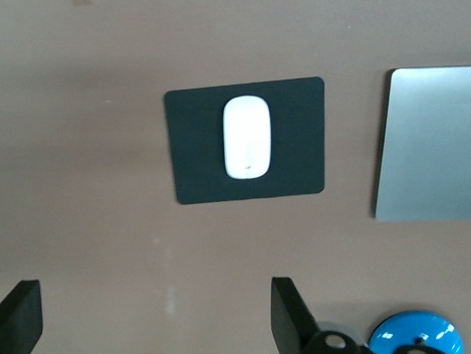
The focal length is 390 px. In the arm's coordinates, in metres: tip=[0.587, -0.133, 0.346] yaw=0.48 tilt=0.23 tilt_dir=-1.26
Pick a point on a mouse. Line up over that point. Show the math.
Mouse: pixel (245, 116)
Going straight down, the gripper lands at: (185, 100)
Gap right in the image ≈ 0.077 m
Gap up in the image ≈ -0.020 m
Image right, in the arm's axes = (cos(yaw), sin(yaw)) = (cos(0.48), sin(0.48)) = (0.887, 0.462)
Image up, in the arm's axes = (-sin(yaw), cos(yaw)) = (-0.462, 0.887)
Move = gap right * image right + gap up * image up = 0.077 * (0.887, 0.462) + (-0.020) * (-0.462, 0.887) = (0.078, 0.018) m
Target = tip + move = (0.587, -0.133) + (0.078, 0.018) = (0.665, -0.115) m
Distance to move = sqrt(0.078^2 + 0.018^2) = 0.080 m
Lined up already (within 0.02 m)? 0.080 >= 0.02, so no
